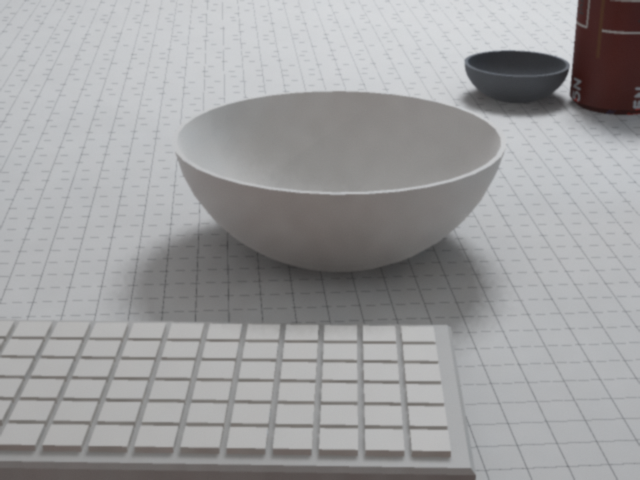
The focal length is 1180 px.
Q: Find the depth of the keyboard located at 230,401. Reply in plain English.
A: The distance from the camera to the keyboard located at 230,401 is 52.3 cm.
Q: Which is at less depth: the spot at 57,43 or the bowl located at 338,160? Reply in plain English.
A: Of the spot at 57,43 and the bowl located at 338,160, nearest the camera position is the bowl located at 338,160.
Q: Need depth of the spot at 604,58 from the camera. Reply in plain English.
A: Measured from the camera, the spot at 604,58 is 95.2 cm away.
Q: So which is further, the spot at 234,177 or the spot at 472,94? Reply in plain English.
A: Of the spot at 234,177 and the spot at 472,94, the camera is farther from the spot at 472,94.
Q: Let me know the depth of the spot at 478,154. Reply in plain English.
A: Looking through the camera, the spot at 478,154 is about 72.3 cm away.
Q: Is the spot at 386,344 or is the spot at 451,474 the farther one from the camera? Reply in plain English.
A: Of the spot at 386,344 and the spot at 451,474, the one farther from the camera is the spot at 386,344.
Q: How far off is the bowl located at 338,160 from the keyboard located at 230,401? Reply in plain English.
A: The keyboard located at 230,401 and the bowl located at 338,160 sit about 29.2 cm from each other.
